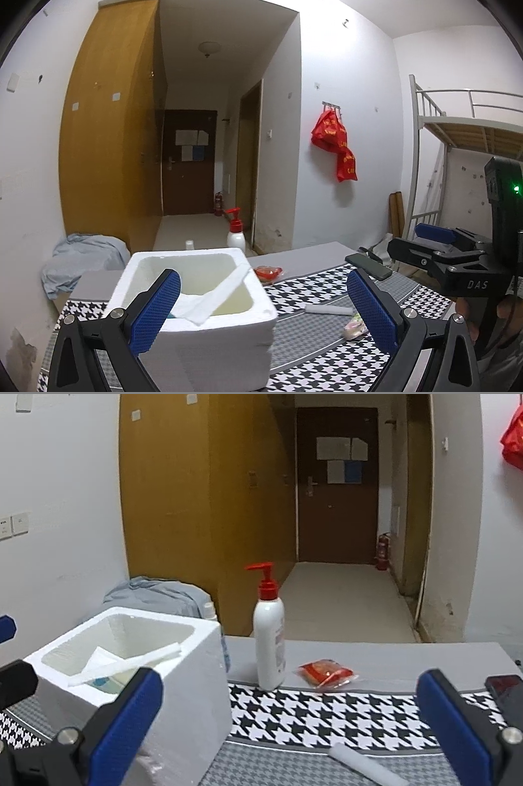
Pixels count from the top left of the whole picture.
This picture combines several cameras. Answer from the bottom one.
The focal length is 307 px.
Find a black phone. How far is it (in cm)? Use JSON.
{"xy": [517, 707], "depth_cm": 34.4}
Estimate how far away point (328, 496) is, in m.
3.76
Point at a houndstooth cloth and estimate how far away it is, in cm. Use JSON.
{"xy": [337, 712], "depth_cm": 41.2}
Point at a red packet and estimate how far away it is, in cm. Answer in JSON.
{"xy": [325, 674], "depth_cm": 46.7}
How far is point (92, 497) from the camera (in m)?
1.29
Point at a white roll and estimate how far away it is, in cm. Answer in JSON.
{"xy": [367, 767], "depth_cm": 29.9}
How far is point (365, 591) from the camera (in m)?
3.02
